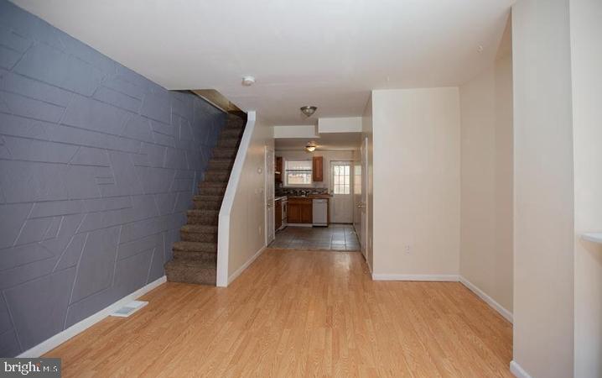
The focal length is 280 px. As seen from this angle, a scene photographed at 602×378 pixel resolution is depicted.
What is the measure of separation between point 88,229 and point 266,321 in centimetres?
177

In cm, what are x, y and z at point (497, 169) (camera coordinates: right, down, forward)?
(198, -20, 284)

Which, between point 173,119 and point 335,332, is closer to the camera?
point 335,332

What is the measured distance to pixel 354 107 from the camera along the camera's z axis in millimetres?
4395

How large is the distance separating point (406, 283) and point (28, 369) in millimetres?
3581

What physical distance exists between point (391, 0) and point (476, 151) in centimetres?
214

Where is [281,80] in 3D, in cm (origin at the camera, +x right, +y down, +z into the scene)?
(-23, -124, 324)

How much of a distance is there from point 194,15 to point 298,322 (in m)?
2.61

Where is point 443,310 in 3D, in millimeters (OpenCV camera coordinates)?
(1434, 1215, 2834)

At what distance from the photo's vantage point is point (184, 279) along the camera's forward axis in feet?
11.9

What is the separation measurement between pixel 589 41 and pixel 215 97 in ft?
15.5

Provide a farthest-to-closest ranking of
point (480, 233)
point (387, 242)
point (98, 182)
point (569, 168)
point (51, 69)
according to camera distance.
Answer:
point (387, 242) → point (480, 233) → point (98, 182) → point (51, 69) → point (569, 168)

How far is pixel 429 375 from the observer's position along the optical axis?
186 cm

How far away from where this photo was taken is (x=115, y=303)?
280 cm

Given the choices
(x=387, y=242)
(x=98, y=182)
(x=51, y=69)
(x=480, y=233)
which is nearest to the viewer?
(x=51, y=69)

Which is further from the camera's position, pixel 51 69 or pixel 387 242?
pixel 387 242

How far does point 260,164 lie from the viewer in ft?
16.9

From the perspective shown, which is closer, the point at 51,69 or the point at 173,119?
the point at 51,69

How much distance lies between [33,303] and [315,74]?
10.2 feet

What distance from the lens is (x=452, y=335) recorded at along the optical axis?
236 cm

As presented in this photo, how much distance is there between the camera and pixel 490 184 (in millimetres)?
2973

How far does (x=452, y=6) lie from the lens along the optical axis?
1.88m

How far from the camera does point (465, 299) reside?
3.09m
